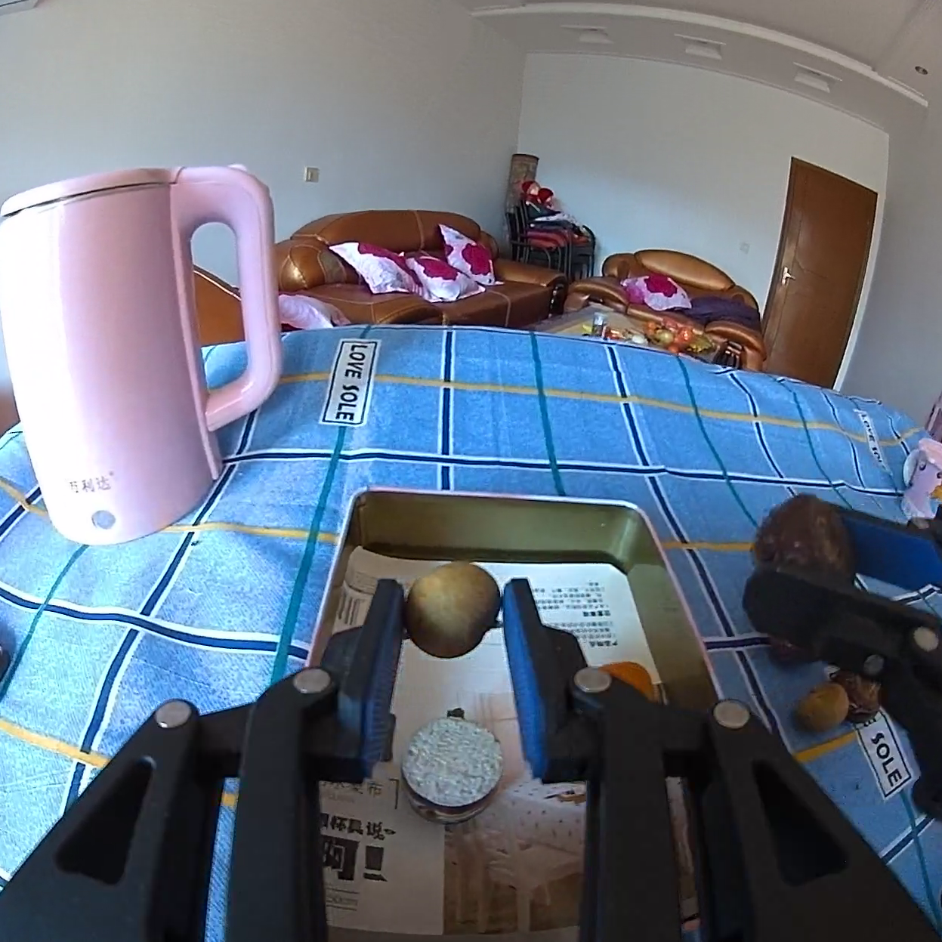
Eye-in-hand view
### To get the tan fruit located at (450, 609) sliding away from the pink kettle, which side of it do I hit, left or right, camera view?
Left.

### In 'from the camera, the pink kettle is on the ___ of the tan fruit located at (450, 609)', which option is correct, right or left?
Left.

